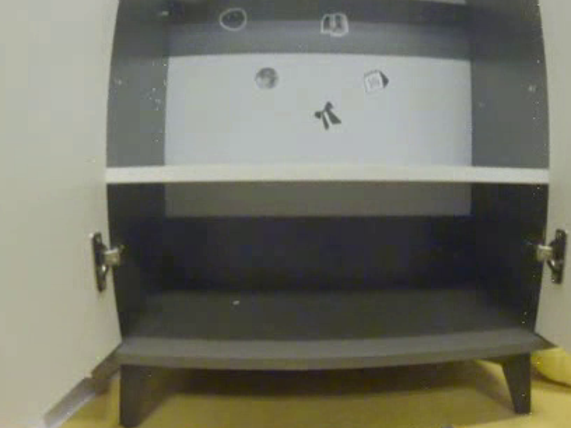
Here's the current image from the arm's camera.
Can you tell how far the surface at (192,175) is from the camera? Tell me briefly. Answer: The depth is 42.4 centimeters.
Farther one, the cabinet at (328,323) or the surface at (326,272)? Tell me briefly. Answer: Probably the surface at (326,272).
How far into the scene is the surface at (329,348), counting from the camera? Tell me briefly. Answer: 44.8 centimeters or so.
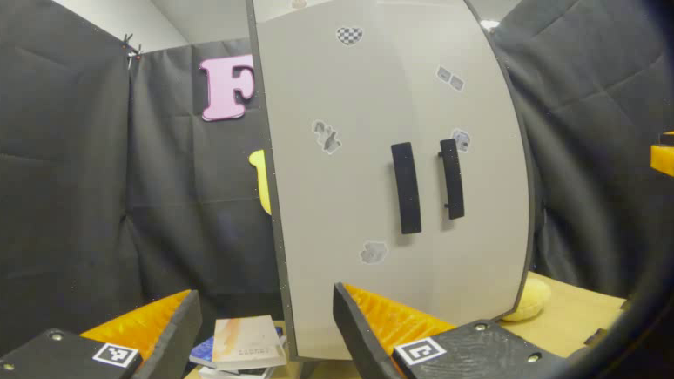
Can you tell how far the surface at (268,24) is from the camera? Tell me briefly. Answer: The depth is 57.9 centimeters.
How far into the scene is the surface at (179,231), counting from the camera? Tell me briefly. Answer: 105.2 centimeters or so.
